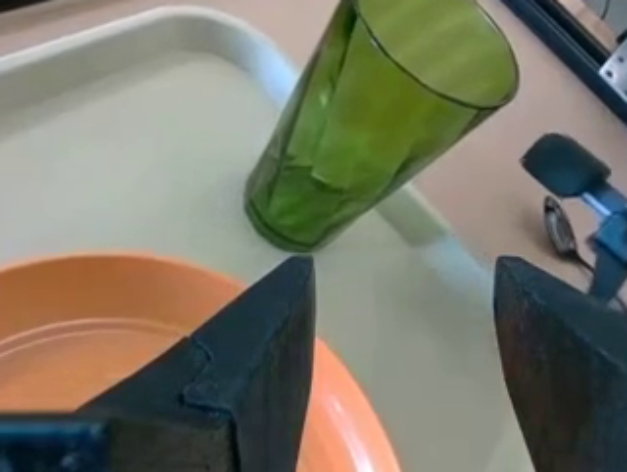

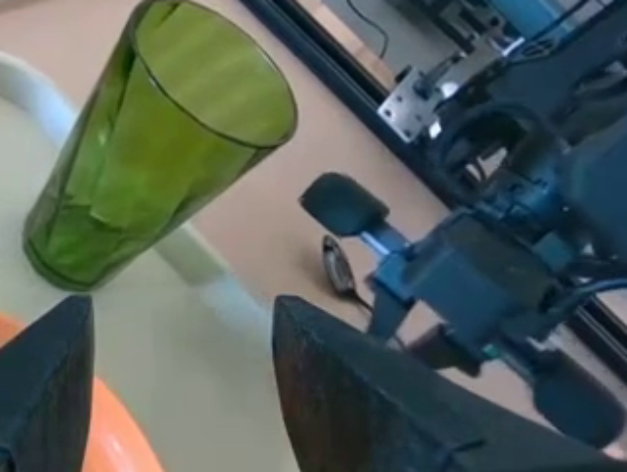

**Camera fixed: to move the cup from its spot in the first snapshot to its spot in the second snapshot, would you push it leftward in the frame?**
Yes

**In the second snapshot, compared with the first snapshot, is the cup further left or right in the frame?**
Left

